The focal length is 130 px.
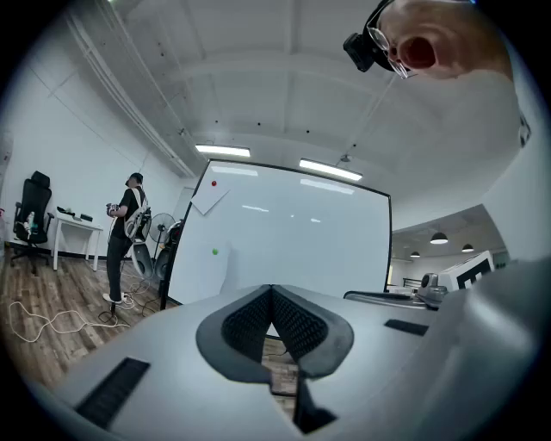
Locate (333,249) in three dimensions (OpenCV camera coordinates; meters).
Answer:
(0.288, 0.137, 0.598)

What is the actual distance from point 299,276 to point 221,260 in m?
0.376

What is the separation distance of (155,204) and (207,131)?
2.318 m

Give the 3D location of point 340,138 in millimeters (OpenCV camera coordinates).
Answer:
(1489, -1892, 2476)

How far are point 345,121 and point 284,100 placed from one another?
126.3 centimetres

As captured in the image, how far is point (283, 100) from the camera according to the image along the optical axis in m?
1.881

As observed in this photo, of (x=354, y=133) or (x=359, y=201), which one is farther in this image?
(x=354, y=133)

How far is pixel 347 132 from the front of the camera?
89.07 inches

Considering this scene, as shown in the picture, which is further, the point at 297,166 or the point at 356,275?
the point at 297,166

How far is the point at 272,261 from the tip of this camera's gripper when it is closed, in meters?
0.498

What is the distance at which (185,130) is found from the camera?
2008 millimetres

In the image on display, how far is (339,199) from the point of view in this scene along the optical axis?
662 millimetres

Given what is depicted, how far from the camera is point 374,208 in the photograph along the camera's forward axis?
64.9 cm

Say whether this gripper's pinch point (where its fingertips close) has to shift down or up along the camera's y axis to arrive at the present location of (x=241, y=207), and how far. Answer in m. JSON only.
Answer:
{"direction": "up", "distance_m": 0.127}

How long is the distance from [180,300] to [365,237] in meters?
1.037

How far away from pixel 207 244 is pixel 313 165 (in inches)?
85.48

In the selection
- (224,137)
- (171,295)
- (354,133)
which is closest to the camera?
(171,295)

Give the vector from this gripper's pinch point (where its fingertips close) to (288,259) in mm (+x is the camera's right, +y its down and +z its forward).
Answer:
(57, 125, 480)

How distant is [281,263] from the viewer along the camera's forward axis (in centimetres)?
58.7

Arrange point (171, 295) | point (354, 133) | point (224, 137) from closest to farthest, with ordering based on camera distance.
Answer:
1. point (171, 295)
2. point (354, 133)
3. point (224, 137)

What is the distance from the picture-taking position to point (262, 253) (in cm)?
59.9

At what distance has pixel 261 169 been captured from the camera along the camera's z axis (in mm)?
710

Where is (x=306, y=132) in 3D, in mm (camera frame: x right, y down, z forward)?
(703, -2017, 2558)

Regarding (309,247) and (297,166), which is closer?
(309,247)

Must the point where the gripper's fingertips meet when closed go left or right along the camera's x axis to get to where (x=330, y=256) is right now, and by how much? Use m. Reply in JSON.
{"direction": "right", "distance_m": 0.259}

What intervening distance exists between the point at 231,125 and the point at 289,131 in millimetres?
1435

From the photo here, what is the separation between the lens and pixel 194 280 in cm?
56.5
